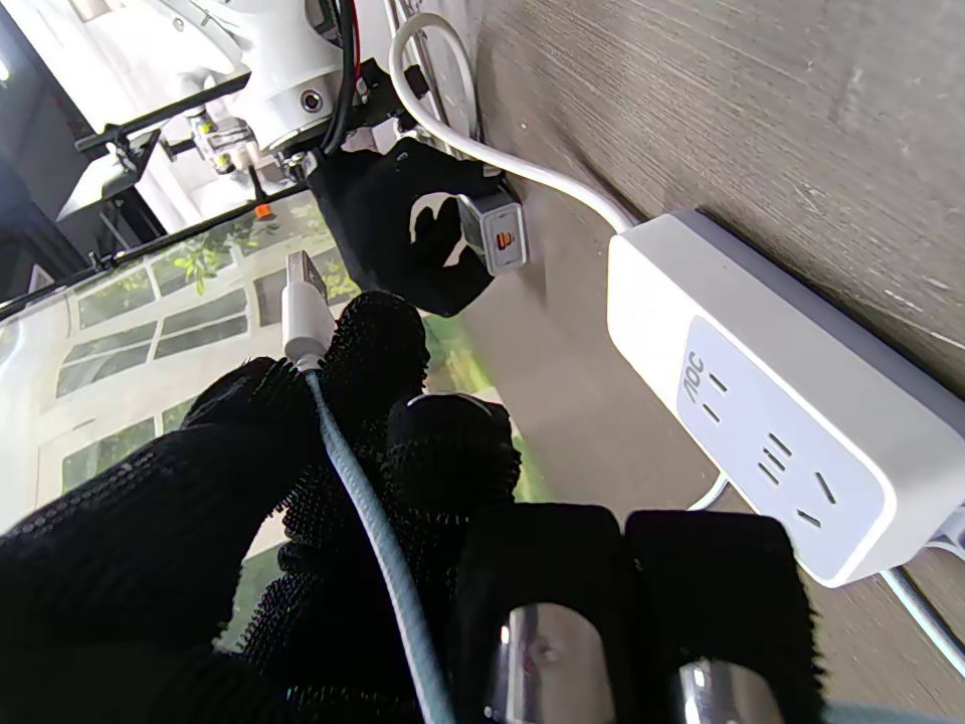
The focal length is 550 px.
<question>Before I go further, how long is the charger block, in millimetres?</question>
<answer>Somewhere around 104 millimetres.</answer>
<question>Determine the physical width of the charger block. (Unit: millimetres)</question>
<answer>That'd be about 50 millimetres.</answer>
